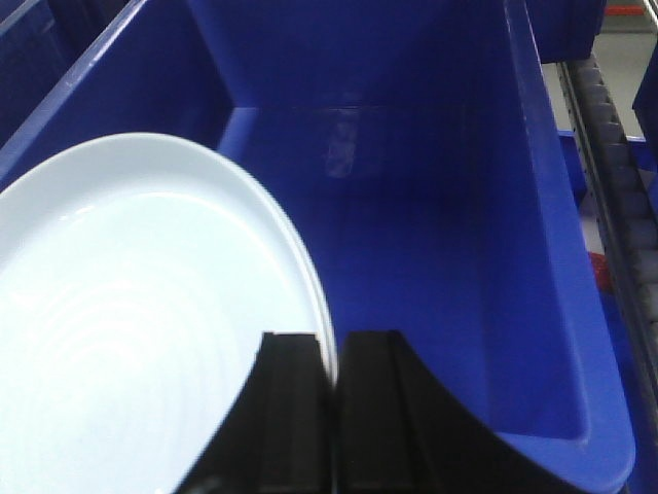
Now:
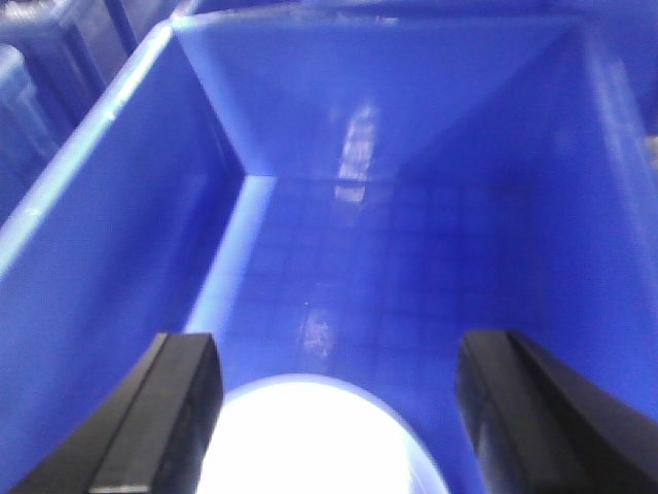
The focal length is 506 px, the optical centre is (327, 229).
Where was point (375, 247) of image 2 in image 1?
[344, 153]
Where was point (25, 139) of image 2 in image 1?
[47, 63]
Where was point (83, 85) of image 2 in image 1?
[92, 25]
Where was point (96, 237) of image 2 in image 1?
[115, 124]
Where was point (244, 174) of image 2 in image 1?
[231, 106]
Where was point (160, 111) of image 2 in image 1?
[161, 36]
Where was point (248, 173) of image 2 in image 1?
[235, 104]
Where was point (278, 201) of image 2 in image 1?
[262, 123]
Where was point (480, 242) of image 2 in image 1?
[430, 145]
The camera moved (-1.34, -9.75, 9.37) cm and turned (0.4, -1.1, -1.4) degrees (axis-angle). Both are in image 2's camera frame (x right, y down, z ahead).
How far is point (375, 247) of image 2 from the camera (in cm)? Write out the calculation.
Match in image 1: (344, 153)
Lens distortion: small
With the camera's turn undone = (344, 153) rotated by (-0.4, 1.1, 1.4) degrees = (356, 157)
Parallax in y = 157 - 247 = -90 px
Pixels from centre = 157 - 229 = -72 px
Depth = (focal length * move down - pixels from centre * move ahead) / parallax = (506 * (-9.75) - (-72) * 9.37) / (-90) = (-4933.5 - (-674.64)) / (-90) = -4258.86 / (-90) = 47.3 cm
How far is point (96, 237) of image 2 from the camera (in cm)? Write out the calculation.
Match in image 1: (115, 124)
Lens distortion: small
With the camera's turn undone = (115, 124) rotated by (-0.4, 1.1, 1.4) degrees = (129, 123)
Parallax in y = 123 - 237 = -114 px
Pixels from centre = 123 - 229 = -106 px
Depth = (focal length * move down - pixels from centre * move ahead) / parallax = (506 * (-9.75) - (-106) * 9.37) / (-114) = (-4933.5 - (-993.22)) / (-114) = -3940.28 / (-114) = 34.6 cm
